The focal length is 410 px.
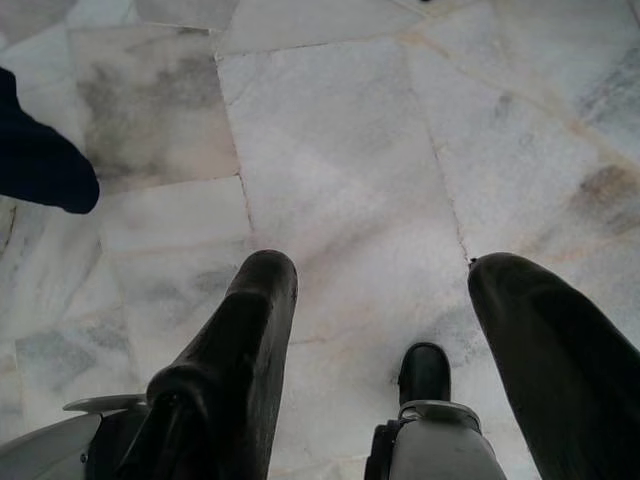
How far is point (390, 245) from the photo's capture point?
643mm

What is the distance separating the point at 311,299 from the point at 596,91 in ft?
1.755

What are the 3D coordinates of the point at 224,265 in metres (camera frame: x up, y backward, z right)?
(-0.051, -0.701, -0.167)

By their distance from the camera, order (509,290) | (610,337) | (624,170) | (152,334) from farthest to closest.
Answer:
(152,334), (624,170), (509,290), (610,337)

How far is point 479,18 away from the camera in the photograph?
64.7 cm

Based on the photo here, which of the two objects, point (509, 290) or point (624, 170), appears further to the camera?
point (624, 170)

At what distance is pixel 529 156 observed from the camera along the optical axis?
0.614 metres

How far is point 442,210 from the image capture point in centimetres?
63.1

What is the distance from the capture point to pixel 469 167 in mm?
629

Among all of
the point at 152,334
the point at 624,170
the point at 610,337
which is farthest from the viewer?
the point at 152,334

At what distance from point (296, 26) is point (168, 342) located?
0.603 m

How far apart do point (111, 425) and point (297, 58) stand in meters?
0.615

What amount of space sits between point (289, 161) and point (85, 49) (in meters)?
0.533

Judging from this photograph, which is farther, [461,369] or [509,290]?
[461,369]

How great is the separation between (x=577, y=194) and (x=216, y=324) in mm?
667

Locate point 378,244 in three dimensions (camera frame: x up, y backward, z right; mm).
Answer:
(-13, -647, 91)

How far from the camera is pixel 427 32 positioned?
0.664m

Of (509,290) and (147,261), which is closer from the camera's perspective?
(509,290)

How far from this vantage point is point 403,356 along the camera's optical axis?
622 millimetres

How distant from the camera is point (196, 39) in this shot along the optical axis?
76.8 cm

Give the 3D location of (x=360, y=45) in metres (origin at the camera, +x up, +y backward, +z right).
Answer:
(0.324, -0.687, 0.067)

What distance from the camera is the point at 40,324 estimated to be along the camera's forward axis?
789mm

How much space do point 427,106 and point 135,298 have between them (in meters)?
0.609
